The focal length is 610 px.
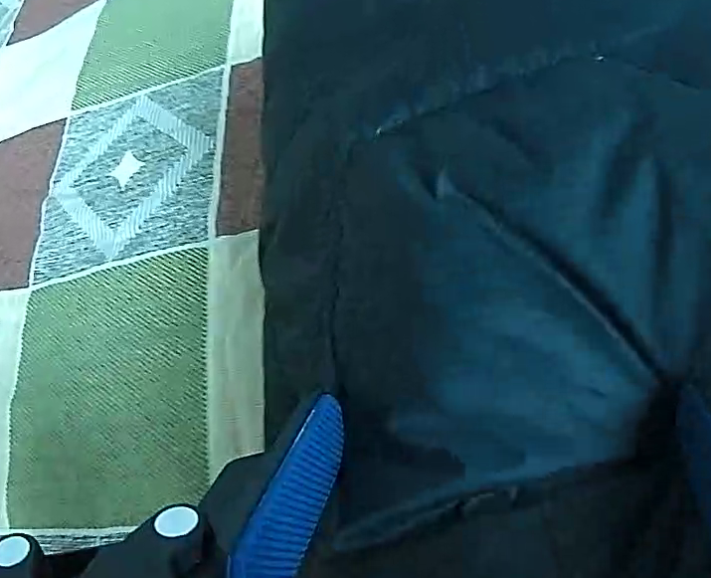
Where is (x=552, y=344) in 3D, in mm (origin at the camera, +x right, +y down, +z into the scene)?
(36, 11, 112)

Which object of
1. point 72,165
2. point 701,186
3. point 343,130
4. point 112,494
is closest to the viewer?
point 701,186

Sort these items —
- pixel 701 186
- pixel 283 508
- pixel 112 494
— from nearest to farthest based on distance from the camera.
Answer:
pixel 283 508, pixel 701 186, pixel 112 494

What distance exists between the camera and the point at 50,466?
20.7 centimetres

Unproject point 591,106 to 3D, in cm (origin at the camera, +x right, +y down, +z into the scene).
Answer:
(5.0, -3.9, 12.3)

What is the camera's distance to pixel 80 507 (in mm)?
197

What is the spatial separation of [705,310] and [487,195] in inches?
2.01

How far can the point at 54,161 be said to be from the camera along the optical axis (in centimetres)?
28.6

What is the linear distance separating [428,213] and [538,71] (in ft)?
0.148

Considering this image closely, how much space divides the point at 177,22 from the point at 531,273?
281mm

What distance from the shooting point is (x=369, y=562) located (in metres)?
0.115

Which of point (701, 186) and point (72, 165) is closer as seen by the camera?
point (701, 186)

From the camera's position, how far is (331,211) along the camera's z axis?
0.455ft

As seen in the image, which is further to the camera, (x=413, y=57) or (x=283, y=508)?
(x=413, y=57)

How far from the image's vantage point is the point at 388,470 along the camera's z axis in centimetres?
11.6

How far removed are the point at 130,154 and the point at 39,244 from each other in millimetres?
59

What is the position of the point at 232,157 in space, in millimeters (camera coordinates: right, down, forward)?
(-53, -53, 254)

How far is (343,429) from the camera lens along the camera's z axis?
12.2 cm

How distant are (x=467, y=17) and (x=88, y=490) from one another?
0.636ft

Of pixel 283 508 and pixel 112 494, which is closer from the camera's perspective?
pixel 283 508

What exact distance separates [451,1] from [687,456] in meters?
0.125

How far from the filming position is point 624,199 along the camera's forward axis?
11.6 cm

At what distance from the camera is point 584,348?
0.365ft
